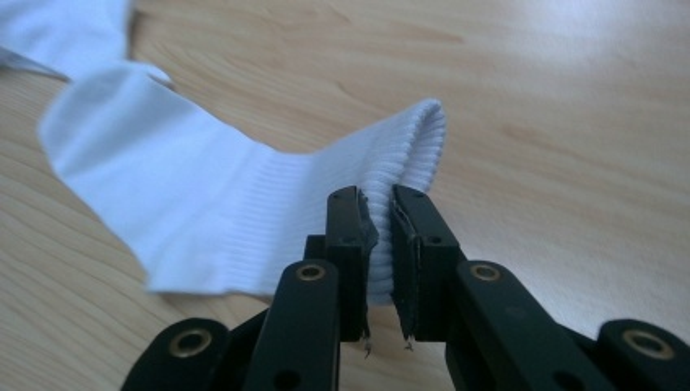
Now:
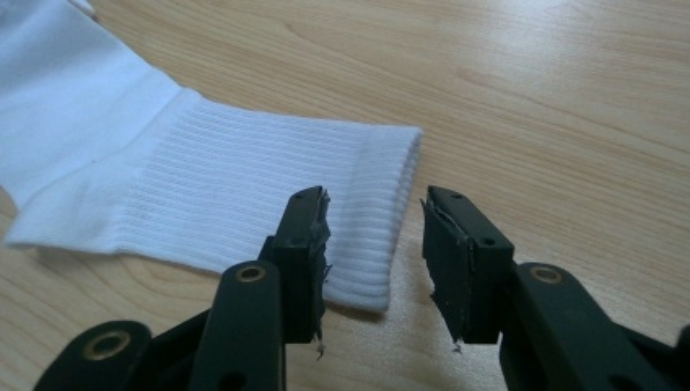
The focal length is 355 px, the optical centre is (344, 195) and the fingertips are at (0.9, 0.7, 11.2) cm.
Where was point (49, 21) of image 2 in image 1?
[136, 95]
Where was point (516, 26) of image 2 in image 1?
[557, 80]
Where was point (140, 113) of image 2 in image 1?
[223, 168]
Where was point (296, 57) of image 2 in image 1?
[351, 118]
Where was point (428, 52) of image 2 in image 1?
[474, 109]
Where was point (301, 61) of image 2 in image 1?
[356, 121]
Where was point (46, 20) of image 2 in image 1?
[133, 94]
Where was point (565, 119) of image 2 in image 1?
[607, 175]
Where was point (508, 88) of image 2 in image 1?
[552, 144]
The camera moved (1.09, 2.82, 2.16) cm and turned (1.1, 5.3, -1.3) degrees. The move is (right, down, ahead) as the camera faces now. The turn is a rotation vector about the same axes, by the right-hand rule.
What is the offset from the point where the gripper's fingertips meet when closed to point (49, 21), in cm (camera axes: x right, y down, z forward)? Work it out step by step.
In image 1: (136, 95)
Lens distortion: small
Corrected for the turn = (136, 95) rotated by (-1.1, -5.3, 1.3) degrees = (93, 91)
Disparity in y = 91 - 21 = 70 px
Pixels from centre = 91 - 195 = -104 px
Depth = (focal length × move down - pixels from centre × move ahead) / disparity = (355 × 2.82 - (-104) × 2.16) / 70 = (1001.1 - (-224.64)) / 70 = 1225.74 / 70 = 17.5 cm
Right of the camera ≈ -14.7 cm
Down from the camera ≈ -8.6 cm
Offset = (right, down, depth) - fingertips = (-14.7, -8.6, 17.5) - (0.9, 0.7, 11.2) = (-15.6, -9.3, 6.3) cm
Between the fingers? no
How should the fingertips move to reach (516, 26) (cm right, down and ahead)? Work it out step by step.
In image 1: (557, 80)
Lens distortion: small
Corrected for the turn = (557, 80) rotated by (-1.1, -5.3, 1.3) degrees = (516, 97)
Disparity in y = 97 - 26 = 71 px
Pixels from centre = 97 - 195 = -98 px
Depth = (focal length × move down - pixels from centre × move ahead) / disparity = (355 × 2.82 - (-98) × 2.16) / 71 = (1001.1 - (-211.68)) / 71 = 1212.78 / 71 = 17.1 cm
Right of the camera = (x - centre x) × depth / focal length = (516 - 344) × 17.1 / 355 = 8.3 cm
Down from the camera = (y - centre y) × depth / focal length = (26 - 195) × 17.1 / 355 = -8.1 cm
Offset = (right, down, depth) - fingertips = (8.3, -8.1, 17.1) - (0.9, 0.7, 11.2) = (7.4, -8.8, 5.9) cm
Between the fingers? no
